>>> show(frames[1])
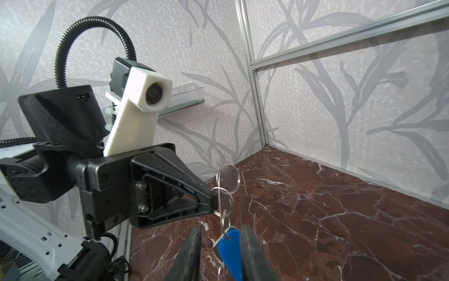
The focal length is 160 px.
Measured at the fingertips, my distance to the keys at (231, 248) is 24 mm.
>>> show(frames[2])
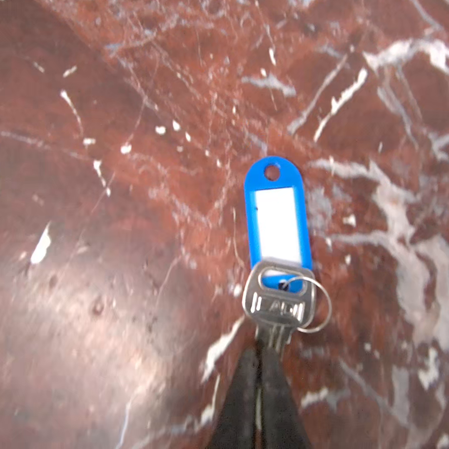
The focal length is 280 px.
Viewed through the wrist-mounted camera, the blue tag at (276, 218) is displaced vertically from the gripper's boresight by 35 mm up.
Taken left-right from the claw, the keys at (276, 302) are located 9 mm to the right.
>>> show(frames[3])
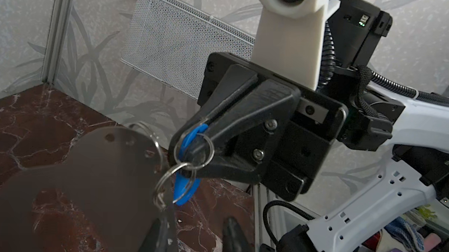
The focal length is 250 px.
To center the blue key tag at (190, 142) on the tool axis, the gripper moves 1 mm to the left and 12 mm up.
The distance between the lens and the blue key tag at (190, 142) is 121 mm.
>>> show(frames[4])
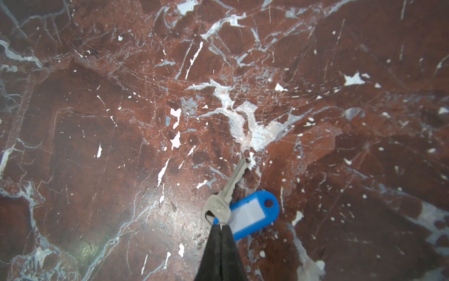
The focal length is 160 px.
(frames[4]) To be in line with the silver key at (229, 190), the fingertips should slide 9 mm to the right.
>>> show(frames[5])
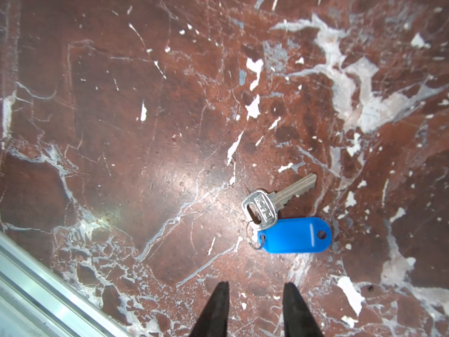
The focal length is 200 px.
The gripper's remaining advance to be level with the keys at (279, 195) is 53 mm.
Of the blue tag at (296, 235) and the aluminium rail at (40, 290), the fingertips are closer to the blue tag.
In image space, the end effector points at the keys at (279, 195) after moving up.
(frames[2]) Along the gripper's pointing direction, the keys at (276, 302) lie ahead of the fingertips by 11 mm.
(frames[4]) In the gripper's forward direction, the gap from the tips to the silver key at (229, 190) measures 27 mm.
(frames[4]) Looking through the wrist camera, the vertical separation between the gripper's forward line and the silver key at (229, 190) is 6 mm up.
